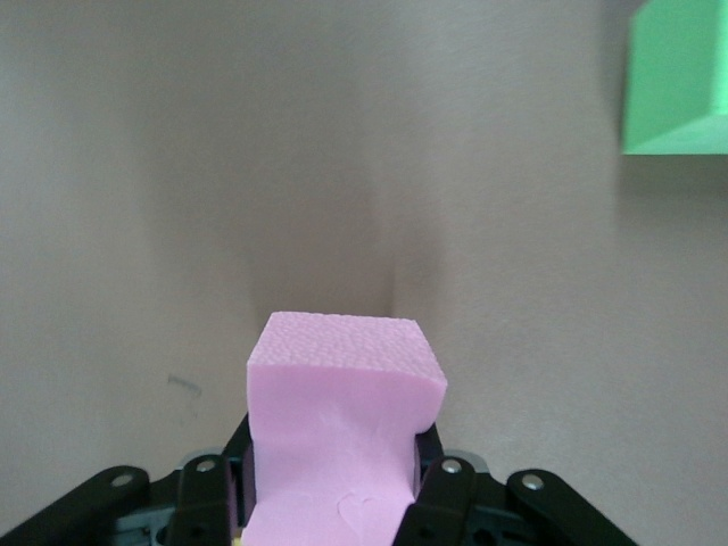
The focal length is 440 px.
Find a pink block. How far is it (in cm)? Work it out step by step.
Position in the image: (345, 389)
Edges: (251, 428), (418, 433)
Apparent size = √((418 − 251)² + (433 − 428)²) = 167 px
Physical size ≈ 4.9 cm
Distance from the camera = focal length × physical size ÷ apparent size = 440 × 4.9 ÷ 167 = 12.9 cm
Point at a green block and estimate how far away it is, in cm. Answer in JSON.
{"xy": [676, 107], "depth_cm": 16.1}
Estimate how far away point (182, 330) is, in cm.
23.1
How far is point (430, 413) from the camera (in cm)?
13.0
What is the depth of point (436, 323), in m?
0.216
